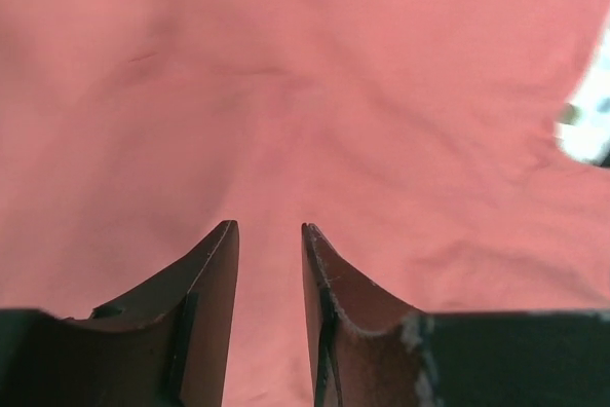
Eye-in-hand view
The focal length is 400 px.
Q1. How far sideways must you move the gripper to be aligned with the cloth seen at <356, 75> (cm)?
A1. 4.3 cm to the right, approximately.

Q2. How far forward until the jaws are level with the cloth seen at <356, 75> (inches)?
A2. 3.7 in from the fingertips.

